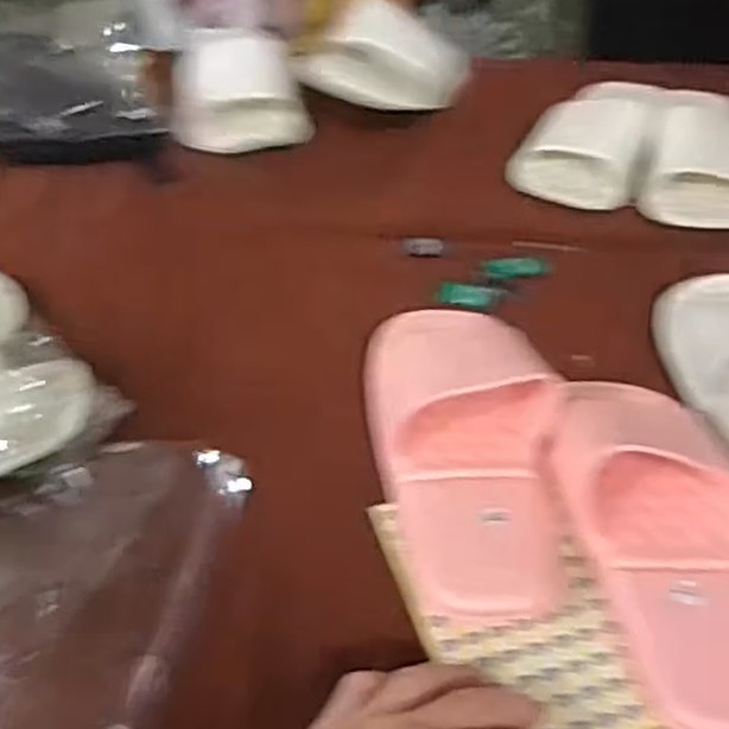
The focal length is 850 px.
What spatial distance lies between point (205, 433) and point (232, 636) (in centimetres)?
15.2

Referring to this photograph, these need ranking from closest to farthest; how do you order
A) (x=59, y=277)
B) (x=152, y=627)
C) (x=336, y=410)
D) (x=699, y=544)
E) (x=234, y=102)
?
(x=152, y=627), (x=699, y=544), (x=336, y=410), (x=59, y=277), (x=234, y=102)

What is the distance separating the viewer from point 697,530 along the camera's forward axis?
1.542 ft

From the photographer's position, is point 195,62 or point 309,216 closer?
point 309,216

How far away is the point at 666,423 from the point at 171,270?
1.228ft

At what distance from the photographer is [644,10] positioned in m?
1.139

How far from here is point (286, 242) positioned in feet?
2.238

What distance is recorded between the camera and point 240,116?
791mm

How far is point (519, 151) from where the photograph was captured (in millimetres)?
785

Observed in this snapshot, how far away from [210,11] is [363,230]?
52.5 cm

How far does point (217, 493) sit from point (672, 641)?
258mm

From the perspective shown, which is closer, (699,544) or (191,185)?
(699,544)

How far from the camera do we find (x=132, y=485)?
48.6cm

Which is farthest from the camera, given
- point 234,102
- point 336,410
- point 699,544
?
point 234,102

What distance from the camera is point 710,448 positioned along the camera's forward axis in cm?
48.6

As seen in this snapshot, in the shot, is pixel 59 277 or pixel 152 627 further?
pixel 59 277

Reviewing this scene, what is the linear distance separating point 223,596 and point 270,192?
0.400 meters

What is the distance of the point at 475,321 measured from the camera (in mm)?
552

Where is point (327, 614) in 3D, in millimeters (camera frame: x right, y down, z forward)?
(-19, 126, 426)

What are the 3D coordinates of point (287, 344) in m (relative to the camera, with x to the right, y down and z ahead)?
(-0.055, -0.014, 0.605)

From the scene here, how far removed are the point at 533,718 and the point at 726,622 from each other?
0.121 metres

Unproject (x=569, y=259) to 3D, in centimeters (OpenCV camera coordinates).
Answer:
(16.3, -8.4, 68.7)

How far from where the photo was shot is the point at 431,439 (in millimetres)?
501
